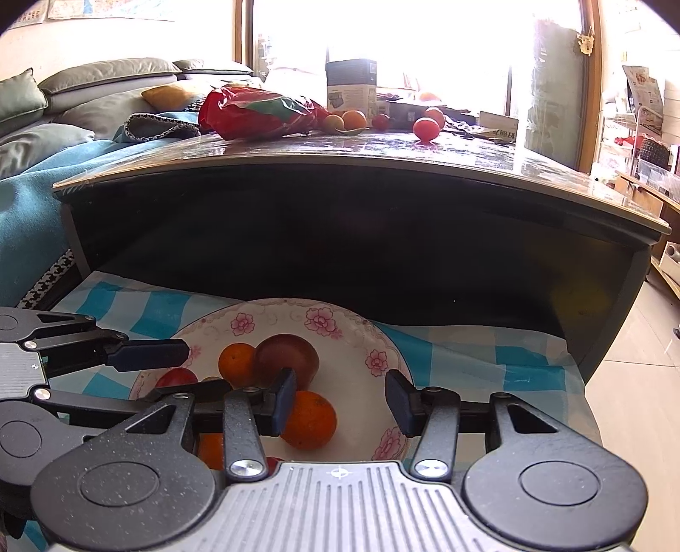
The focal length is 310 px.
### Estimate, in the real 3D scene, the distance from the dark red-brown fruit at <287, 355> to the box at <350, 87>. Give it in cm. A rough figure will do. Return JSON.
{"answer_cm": 46}

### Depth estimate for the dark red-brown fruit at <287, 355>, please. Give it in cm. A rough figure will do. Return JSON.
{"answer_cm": 19}

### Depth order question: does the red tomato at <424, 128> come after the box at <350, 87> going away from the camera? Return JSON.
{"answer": false}

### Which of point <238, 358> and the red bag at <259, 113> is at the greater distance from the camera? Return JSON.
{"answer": "red bag at <259, 113>"}

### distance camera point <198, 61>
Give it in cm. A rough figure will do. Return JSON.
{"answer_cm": 129}

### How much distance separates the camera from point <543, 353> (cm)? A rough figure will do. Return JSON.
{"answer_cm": 22}

